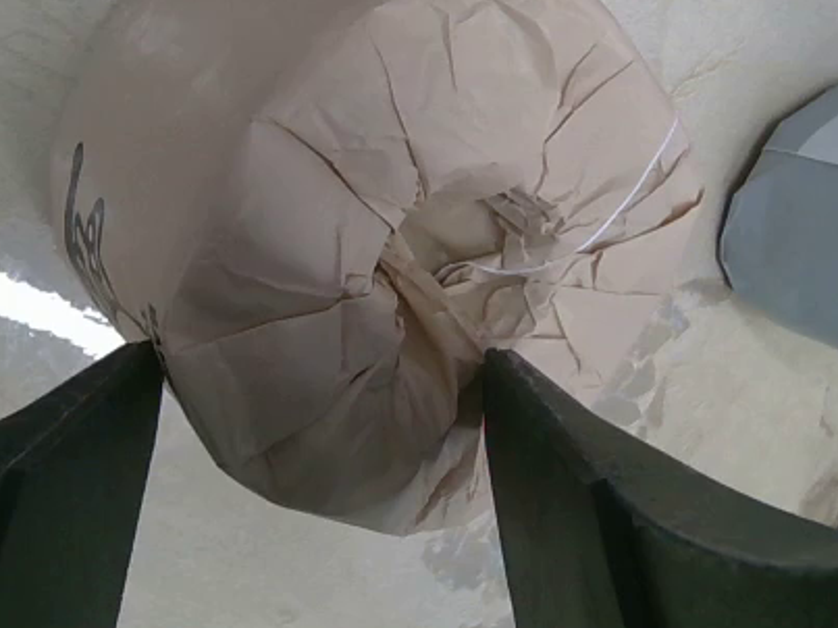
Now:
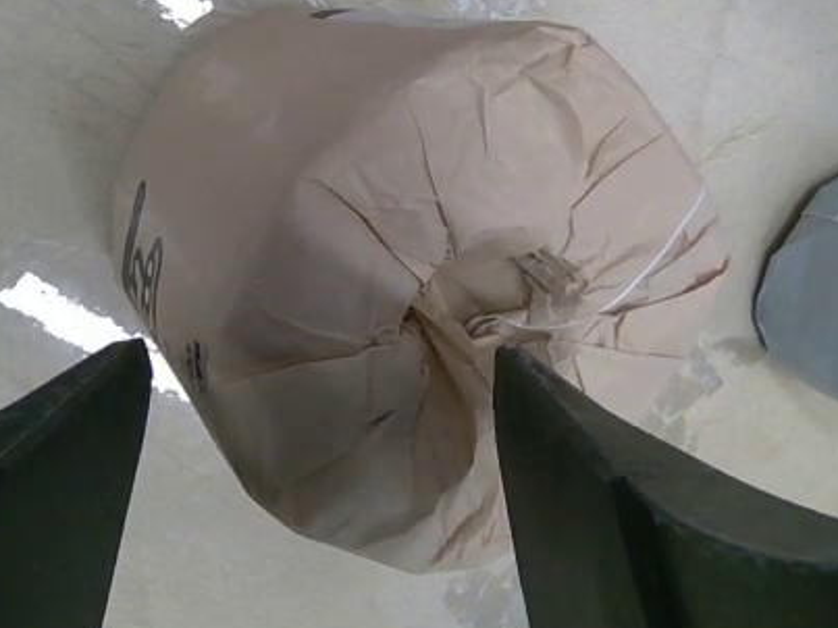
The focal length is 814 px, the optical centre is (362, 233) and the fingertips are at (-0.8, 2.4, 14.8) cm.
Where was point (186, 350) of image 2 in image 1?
[140, 316]
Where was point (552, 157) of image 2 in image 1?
[522, 87]
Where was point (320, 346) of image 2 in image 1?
[288, 302]
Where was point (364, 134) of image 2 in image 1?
[324, 69]
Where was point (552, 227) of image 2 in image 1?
[525, 163]
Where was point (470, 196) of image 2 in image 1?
[440, 132]
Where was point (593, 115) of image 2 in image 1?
[564, 40]
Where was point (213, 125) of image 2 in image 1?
[151, 76]
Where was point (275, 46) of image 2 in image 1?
out of view
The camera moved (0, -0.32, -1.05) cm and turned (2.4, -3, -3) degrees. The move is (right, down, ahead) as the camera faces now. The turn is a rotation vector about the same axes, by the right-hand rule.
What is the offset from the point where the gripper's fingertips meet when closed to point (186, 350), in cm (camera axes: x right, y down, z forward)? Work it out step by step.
Match in image 1: (140, 316)
Lens distortion: small
Without the rotation = (140, 316) rotated by (-2.4, 3, 3) degrees = (179, 339)
Disparity in y = 339 - 350 = -11 px
Pixels from centre = 339 - 233 = 106 px
Depth = (focal length * move down - pixels from centre * move ahead) / disparity = (814 * (-0.32) - 106 * (-1.05)) / (-11) = (-260.48 - (-111.3)) / (-11) = -149.18 / (-11) = 13.6 cm
Right of the camera = (x - centre x) * depth / focal length = (186 - 362) * 13.6 / 814 = -2.9 cm
Down from the camera = (y - centre y) * depth / focal length = (350 - 233) * 13.6 / 814 = 2.0 cm
From the fingertips = (right, down, depth) - fingertips = (-2.9, 2.0, 13.6) - (-0.8, 2.4, 14.8) = (-2.1, -0.4, -1.2) cm
Between the fingers? maybe
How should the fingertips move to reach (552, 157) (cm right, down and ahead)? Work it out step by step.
Match in image 1: (522, 87)
Lens distortion: small
Without the rotation = (522, 87) rotated by (-2.4, 3, 3) degrees = (572, 130)
Disparity in y = 130 - 157 = -27 px
Pixels from centre = 130 - 233 = -103 px
Depth = (focal length * move down - pixels from centre * move ahead) / disparity = (814 * (-0.32) - (-103) * (-1.05)) / (-27) = (-260.48 - 108.15) / (-27) = -368.63 / (-27) = 13.7 cm
Right of the camera = (x - centre x) * depth / focal length = (552 - 362) * 13.7 / 814 = 3.2 cm
Down from the camera = (y - centre y) * depth / focal length = (157 - 233) * 13.7 / 814 = -1.3 cm
From the fingertips = (right, down, depth) - fingertips = (3.2, -1.3, 13.7) - (-0.8, 2.4, 14.8) = (4.0, -3.7, -1.1) cm
Between the fingers? no
